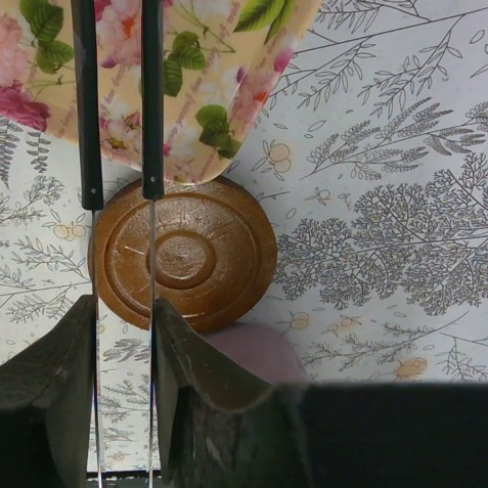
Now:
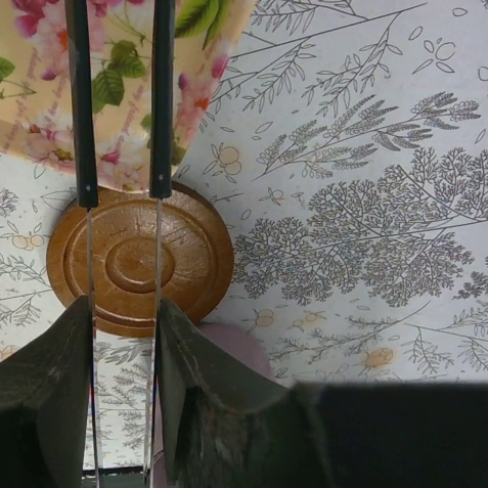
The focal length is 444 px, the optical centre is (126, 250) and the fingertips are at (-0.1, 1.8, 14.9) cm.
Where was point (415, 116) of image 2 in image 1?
[469, 120]
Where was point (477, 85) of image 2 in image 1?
out of view
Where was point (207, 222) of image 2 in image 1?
[253, 219]
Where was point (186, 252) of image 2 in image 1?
[229, 248]
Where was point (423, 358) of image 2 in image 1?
[456, 370]
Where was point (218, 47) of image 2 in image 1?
[282, 41]
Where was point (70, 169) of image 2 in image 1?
[123, 157]
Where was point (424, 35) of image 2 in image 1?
[485, 39]
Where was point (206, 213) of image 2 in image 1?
[252, 210]
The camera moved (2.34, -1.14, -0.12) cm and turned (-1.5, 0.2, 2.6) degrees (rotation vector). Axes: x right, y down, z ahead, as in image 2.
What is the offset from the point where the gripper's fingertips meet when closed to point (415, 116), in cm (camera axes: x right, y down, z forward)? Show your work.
Same point in image 1: (469, 120)
Lens distortion: small
Corrected for the turn = (469, 120) rotated by (1.5, -0.2, -2.6) degrees = (463, 92)
Disparity in x = 463 - 415 = 48 px
Pixels from centre = 463 - 126 = 337 px
Depth = (focal length * move right - pixels from centre * move ahead) / disparity = (444 * 2.34 - 337 * (-0.12)) / 48 = (1038.96 - (-40.44)) / 48 = 1079.4 / 48 = 22.5 cm
Right of the camera ≈ 14.8 cm
Down from the camera ≈ -6.9 cm
From the fingertips = (right, down, depth) - fingertips = (14.8, -6.9, 22.5) - (-0.1, 1.8, 14.9) = (14.9, -8.7, 7.6) cm
Between the fingers? no
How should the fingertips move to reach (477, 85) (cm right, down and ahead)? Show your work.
Same point in image 1: out of view, so can't triangulate
Depth ≈ 20.8 cm
Right of the camera ≈ 16.7 cm
Down from the camera ≈ -7.9 cm
From the fingertips = (right, down, depth) - fingertips = (16.7, -7.9, 20.8) - (-0.1, 1.8, 14.9) = (16.8, -9.7, 5.9) cm
Between the fingers? no
